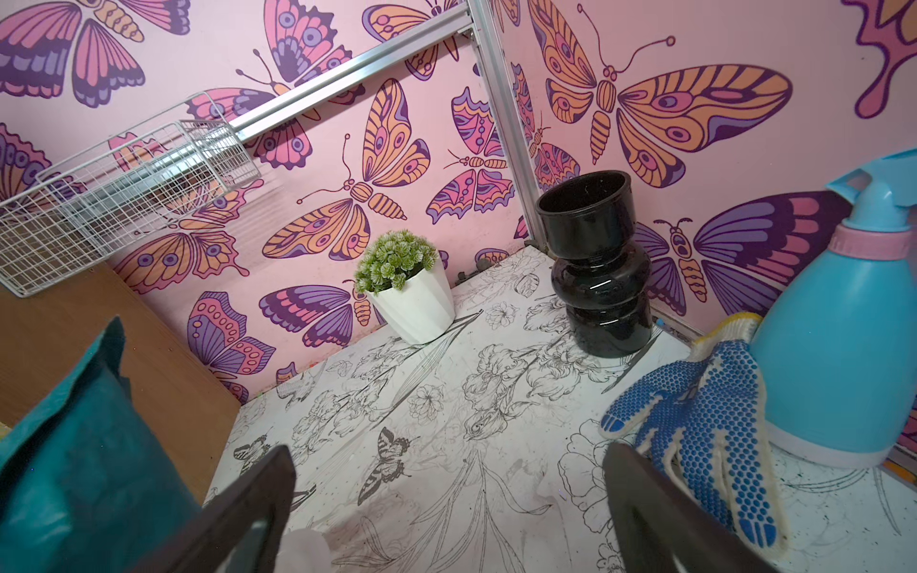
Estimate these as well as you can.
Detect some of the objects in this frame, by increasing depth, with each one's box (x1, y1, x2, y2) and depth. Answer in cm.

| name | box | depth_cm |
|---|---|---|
| blue dotted glove | [601, 313, 789, 557] | 24.2 |
| black vase | [537, 170, 651, 358] | 33.7 |
| white wire basket | [0, 104, 260, 297] | 47.2 |
| potted green plant | [355, 230, 455, 344] | 47.3 |

